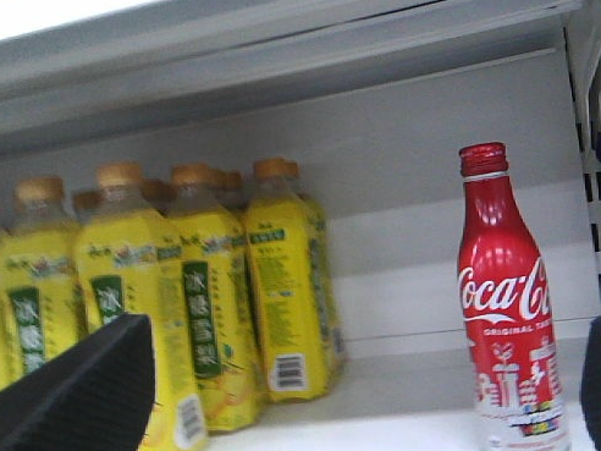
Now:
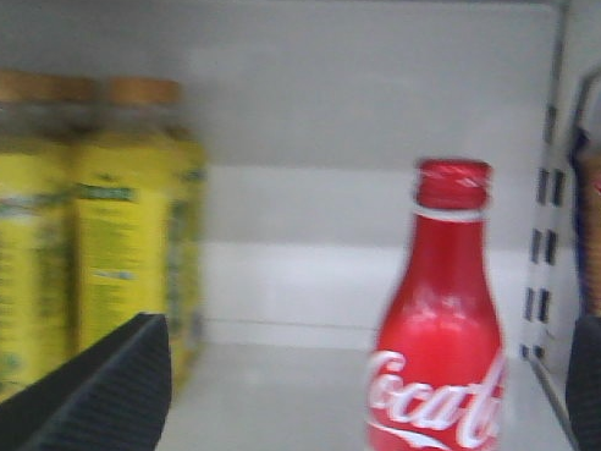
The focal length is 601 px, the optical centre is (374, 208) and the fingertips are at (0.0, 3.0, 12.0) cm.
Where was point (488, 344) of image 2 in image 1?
[527, 250]
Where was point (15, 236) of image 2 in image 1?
[218, 265]
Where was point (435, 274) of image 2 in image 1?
[482, 213]
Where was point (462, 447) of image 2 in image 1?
[523, 319]
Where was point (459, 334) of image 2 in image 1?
[505, 246]
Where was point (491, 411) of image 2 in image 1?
[538, 294]
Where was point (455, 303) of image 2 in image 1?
[498, 228]
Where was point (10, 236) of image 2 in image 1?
[215, 265]
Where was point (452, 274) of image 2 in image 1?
[493, 210]
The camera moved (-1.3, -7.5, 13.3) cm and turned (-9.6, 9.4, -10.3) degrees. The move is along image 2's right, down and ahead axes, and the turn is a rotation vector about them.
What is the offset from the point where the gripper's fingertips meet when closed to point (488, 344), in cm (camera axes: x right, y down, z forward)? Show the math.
In image 1: (527, 250)
Lens distortion: small
With the camera's turn undone = (527, 250) rotated by (9.6, -9.4, 10.3) degrees = (425, 167)
Shift in y = 167 - 344 = -177 px
Pixels from centre = 167 - 208 = -41 px
Depth = (focal length * move down - pixels from centre * move ahead) / shift = (601 * (-7.5) - (-41) * 13.3) / (-177) = (-4507.5 - (-545.3)) / (-177) = -3962.2 / (-177) = 22.4 cm
Right of the camera = (x - centre x) * depth / focal length = (488 - 374) * 22.4 / 601 = 4.2 cm
Down from the camera = (y - centre y) * depth / focal length = (344 - 208) * 22.4 / 601 = 5.1 cm
Offset = (right, down, depth) - fingertips = (4.2, 5.1, 22.4) - (0.0, 3.0, 12.0) = (4.2, 2.1, 10.4) cm
Between the fingers? no
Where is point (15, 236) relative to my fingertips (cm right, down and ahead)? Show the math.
In image 1: (218, 265)
Lens distortion: small
With the camera's turn undone = (218, 265) rotated by (9.6, -9.4, 10.3) degrees = (108, 125)
Shift in y = 125 - 236 = -111 px
Pixels from centre = 125 - 208 = -83 px
Depth = (focal length * move down - pixels from centre * move ahead) / shift = (601 * (-7.5) - (-83) * 13.3) / (-111) = (-4507.5 - (-1103.9)) / (-111) = -3403.6 / (-111) = 30.7 cm
Right of the camera = (x - centre x) * depth / focal length = (15 - 374) * 30.7 / 601 = -18.3 cm
Down from the camera = (y - centre y) * depth / focal length = (236 - 208) * 30.7 / 601 = 1.4 cm
Offset = (right, down, depth) - fingertips = (-18.3, 1.4, 30.7) - (0.0, 3.0, 12.0) = (-18.3, -1.6, 18.7) cm
Between the fingers? no
